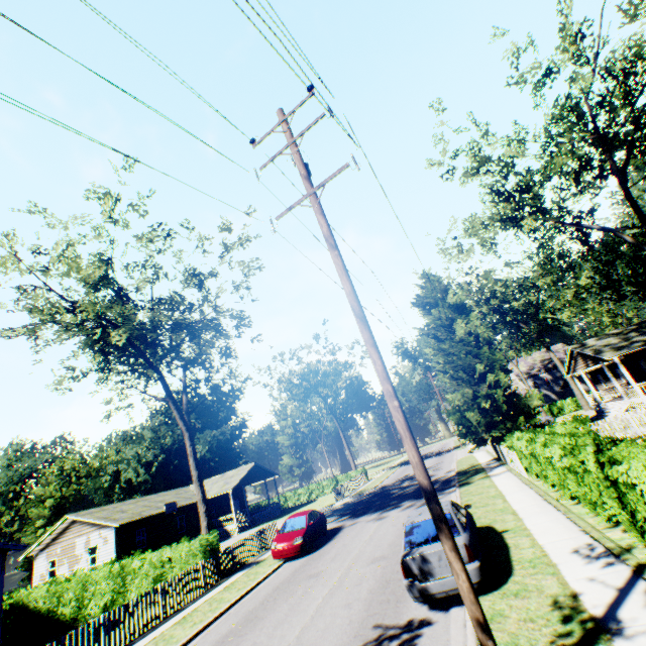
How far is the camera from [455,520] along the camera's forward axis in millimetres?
8180

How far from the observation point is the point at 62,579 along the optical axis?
62.5 ft

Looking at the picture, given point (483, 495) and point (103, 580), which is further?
point (103, 580)

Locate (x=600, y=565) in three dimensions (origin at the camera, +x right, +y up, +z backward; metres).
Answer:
(5.72, -5.01, -6.66)

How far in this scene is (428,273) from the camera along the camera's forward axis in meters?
29.0

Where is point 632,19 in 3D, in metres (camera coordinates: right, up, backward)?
(17.52, 17.18, -18.30)

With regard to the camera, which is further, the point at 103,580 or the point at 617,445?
the point at 103,580

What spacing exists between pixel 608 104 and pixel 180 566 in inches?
1312

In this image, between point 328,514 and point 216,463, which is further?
point 216,463

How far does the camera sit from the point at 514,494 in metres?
14.0

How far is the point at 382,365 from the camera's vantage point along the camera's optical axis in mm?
5551

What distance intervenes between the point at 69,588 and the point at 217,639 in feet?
51.0

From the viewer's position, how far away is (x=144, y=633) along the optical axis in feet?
39.7

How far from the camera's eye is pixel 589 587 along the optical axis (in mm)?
6070

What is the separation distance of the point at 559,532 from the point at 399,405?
7684mm

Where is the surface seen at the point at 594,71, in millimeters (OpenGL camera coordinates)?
(14041, 13048, -16734)

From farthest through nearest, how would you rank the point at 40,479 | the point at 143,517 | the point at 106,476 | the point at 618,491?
the point at 40,479, the point at 106,476, the point at 143,517, the point at 618,491

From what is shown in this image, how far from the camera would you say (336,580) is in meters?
11.1

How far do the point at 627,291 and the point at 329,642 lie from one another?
175 feet

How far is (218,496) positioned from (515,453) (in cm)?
3666

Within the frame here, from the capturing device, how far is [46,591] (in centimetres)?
1909

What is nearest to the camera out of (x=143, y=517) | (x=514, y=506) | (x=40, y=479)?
(x=514, y=506)

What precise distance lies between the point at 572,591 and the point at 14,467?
105m
